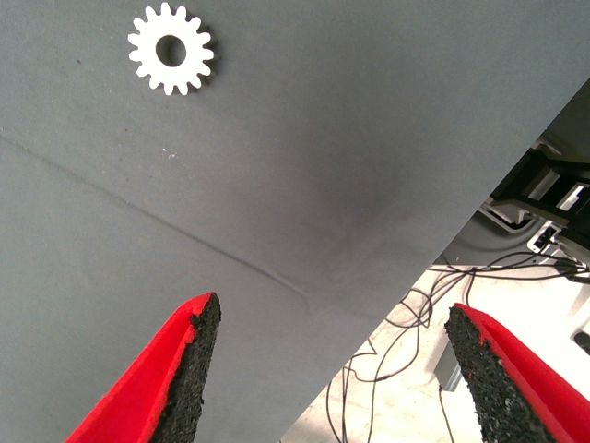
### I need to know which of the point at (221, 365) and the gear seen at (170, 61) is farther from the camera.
The point at (221, 365).

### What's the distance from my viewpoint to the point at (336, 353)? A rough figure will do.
29 cm.

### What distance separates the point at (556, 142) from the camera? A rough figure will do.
83 cm.

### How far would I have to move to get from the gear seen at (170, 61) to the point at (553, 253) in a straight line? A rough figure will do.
104 cm.

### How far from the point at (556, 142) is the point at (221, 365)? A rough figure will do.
91 cm.

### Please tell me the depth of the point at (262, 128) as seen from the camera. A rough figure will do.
22 cm.

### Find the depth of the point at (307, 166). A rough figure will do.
23 cm.

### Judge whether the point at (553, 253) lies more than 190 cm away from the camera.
No.

